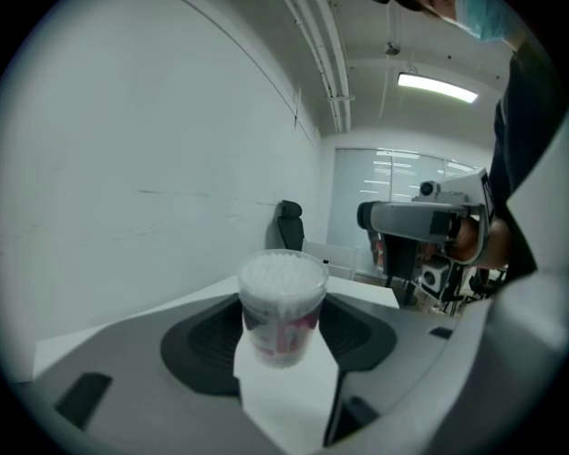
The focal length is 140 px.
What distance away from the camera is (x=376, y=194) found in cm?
217.3

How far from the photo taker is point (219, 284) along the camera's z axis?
42.7 cm

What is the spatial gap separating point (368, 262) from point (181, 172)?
2842 millimetres

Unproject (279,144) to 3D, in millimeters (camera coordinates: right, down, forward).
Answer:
(-45, -758, 1137)

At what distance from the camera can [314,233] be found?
2.583 metres

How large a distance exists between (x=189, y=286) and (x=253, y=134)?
3.265 ft

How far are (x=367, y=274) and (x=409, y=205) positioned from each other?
285.3cm

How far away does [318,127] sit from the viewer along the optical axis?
223.7cm

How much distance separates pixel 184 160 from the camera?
1.560ft

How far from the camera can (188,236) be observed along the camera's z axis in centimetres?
54.6

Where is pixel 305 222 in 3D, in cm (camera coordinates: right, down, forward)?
(30.7, -6.8, 203.5)

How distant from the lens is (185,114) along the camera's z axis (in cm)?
41.2

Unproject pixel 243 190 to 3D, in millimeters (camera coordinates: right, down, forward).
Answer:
(-259, -240, 841)

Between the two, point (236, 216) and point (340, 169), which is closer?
point (236, 216)

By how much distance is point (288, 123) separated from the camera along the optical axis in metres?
1.230

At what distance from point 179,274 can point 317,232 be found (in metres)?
2.397

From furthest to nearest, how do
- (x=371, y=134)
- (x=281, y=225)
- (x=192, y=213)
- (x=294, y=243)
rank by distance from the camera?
(x=371, y=134) → (x=294, y=243) → (x=281, y=225) → (x=192, y=213)

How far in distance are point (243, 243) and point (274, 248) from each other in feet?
1.436

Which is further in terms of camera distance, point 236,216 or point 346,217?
point 346,217

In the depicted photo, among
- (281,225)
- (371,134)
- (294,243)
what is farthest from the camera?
(371,134)

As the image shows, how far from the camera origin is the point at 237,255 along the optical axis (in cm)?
85.9

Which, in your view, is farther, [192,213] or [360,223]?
[192,213]

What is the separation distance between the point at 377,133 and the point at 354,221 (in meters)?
1.755
